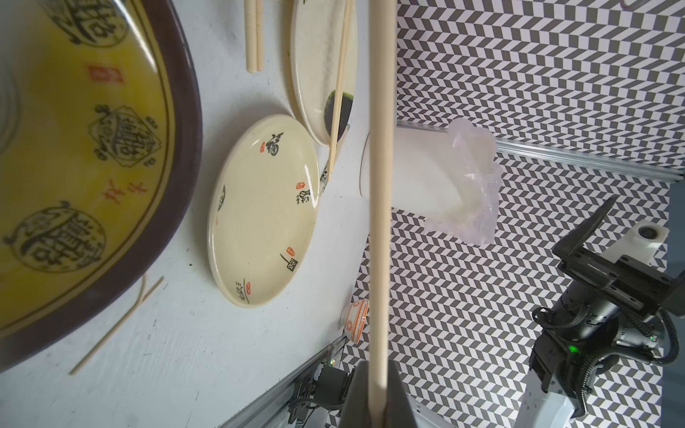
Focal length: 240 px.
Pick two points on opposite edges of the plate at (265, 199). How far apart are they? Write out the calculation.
Physical size ≈ 14.7 cm
Opposite edges: (240, 305), (287, 116)
Apparent size = √((287 − 240)² + (305 − 116)²) = 195 px
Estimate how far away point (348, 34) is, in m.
0.264
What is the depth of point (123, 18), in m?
0.091
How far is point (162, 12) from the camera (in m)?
0.099
